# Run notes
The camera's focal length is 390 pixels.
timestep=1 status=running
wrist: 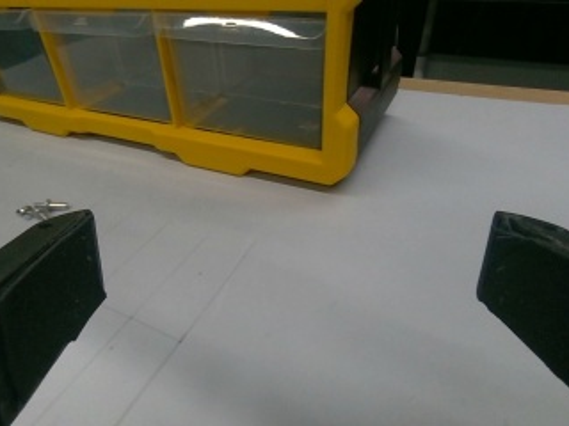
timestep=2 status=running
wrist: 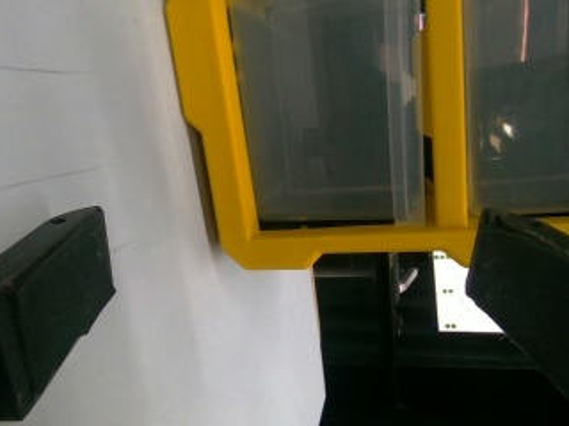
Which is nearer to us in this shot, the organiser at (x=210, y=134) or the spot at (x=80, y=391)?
spot at (x=80, y=391)
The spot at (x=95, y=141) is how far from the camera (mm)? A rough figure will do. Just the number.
125
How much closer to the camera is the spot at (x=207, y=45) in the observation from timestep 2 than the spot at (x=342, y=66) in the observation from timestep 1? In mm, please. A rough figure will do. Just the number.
42
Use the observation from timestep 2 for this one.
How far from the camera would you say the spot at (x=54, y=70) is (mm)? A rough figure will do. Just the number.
111
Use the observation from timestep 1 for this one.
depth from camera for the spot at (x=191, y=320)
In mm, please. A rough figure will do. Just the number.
178
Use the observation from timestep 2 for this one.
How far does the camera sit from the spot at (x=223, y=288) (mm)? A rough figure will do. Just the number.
210
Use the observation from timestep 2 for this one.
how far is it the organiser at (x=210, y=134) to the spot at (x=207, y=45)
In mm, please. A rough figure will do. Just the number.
38
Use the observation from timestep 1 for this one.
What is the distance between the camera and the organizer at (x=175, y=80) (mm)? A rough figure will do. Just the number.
268
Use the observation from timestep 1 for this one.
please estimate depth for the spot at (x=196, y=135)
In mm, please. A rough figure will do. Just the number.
278
